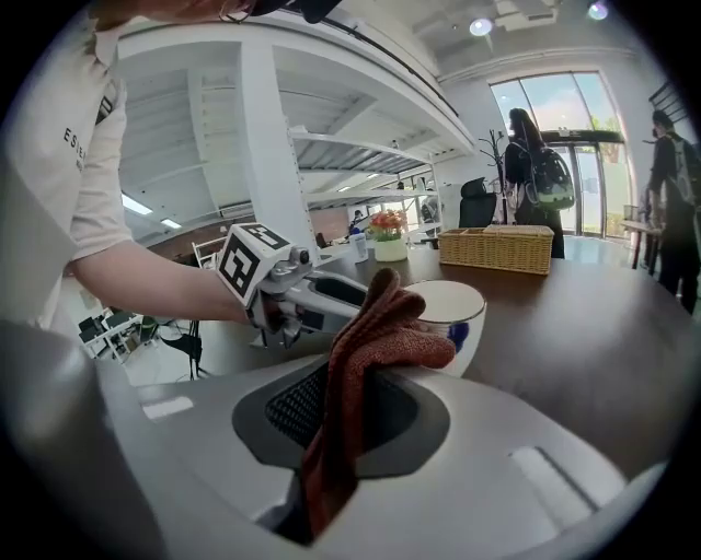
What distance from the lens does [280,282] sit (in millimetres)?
166

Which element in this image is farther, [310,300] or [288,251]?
[288,251]

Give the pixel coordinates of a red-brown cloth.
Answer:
(367, 340)

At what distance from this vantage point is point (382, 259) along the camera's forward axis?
618mm

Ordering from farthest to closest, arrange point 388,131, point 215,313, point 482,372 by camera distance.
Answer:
point 388,131, point 215,313, point 482,372

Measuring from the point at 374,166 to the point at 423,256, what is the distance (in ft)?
6.10

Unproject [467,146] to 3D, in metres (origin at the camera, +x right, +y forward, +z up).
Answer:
(3.045, 3.089, 3.290)

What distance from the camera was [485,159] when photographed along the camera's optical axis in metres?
3.33

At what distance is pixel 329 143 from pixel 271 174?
642 mm

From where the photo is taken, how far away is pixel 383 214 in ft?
1.77

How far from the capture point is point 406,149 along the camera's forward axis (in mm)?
3438

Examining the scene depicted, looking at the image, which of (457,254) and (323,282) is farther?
(457,254)

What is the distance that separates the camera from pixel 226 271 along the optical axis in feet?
0.53

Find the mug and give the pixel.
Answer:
(459, 312)

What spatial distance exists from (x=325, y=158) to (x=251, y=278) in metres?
1.66

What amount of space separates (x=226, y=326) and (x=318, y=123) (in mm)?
3182

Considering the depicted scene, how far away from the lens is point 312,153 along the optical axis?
1212 millimetres

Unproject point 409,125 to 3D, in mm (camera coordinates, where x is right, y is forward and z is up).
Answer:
(1217, 2582, 3013)

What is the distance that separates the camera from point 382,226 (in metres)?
0.55
